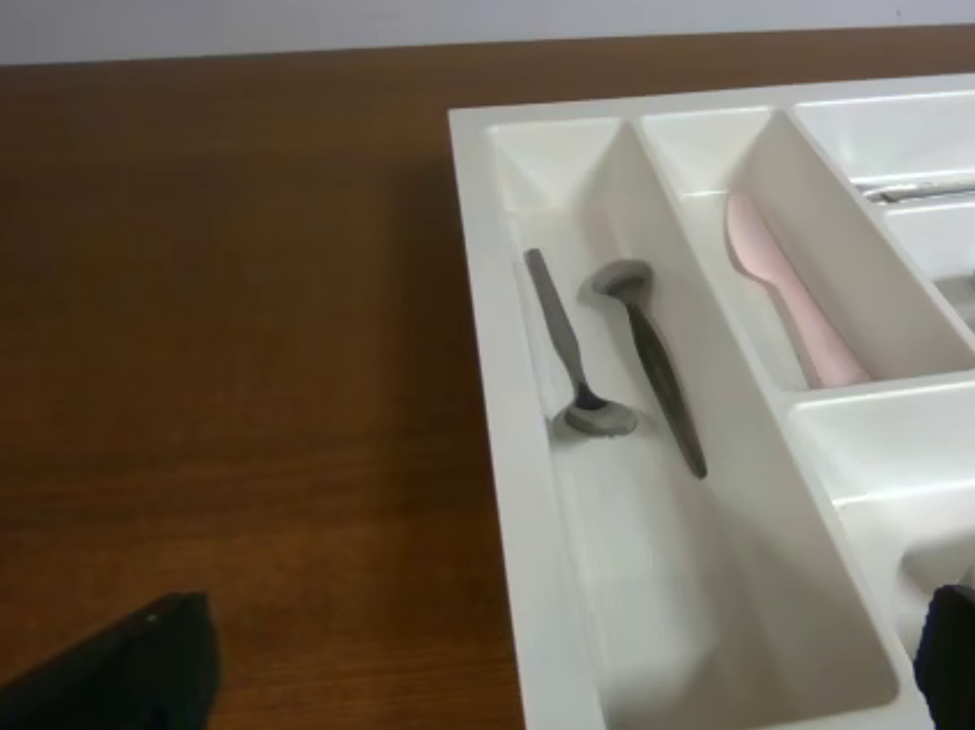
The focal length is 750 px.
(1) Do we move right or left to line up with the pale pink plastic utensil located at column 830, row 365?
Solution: Right
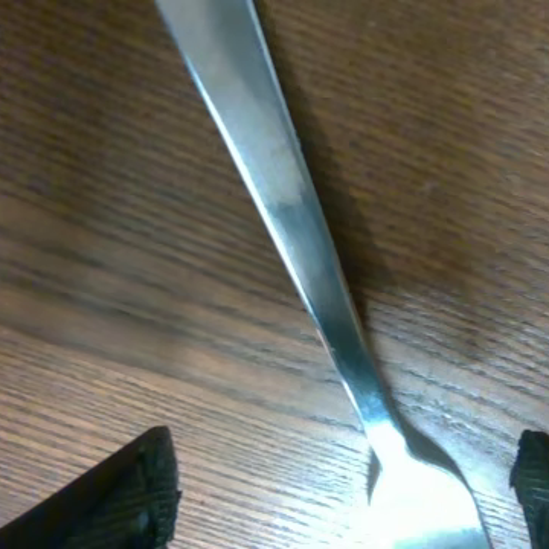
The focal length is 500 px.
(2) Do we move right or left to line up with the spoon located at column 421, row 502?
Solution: Right
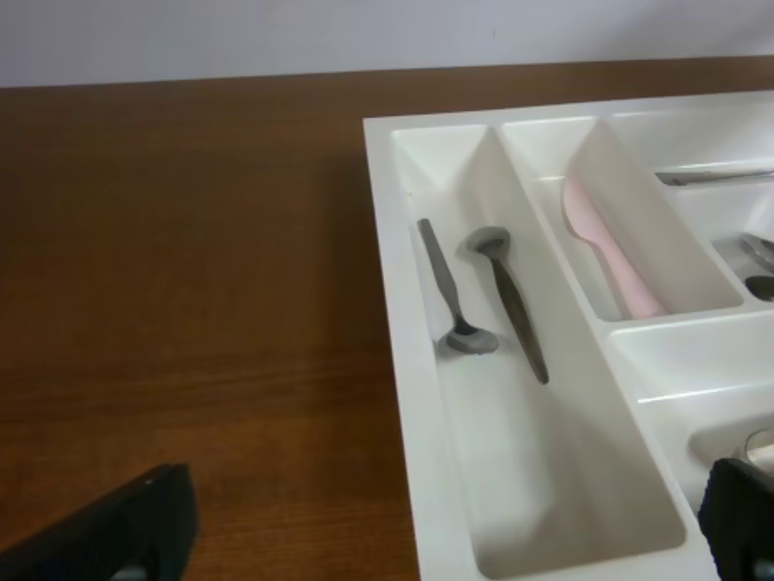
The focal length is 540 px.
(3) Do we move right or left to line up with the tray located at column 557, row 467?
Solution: Right
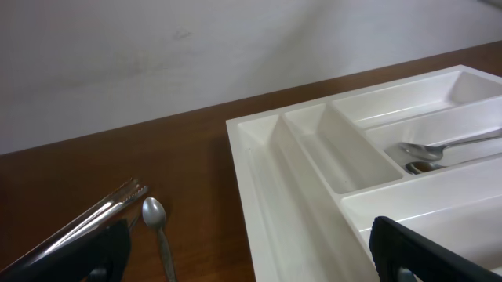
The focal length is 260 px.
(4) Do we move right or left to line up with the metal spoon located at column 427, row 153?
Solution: Right
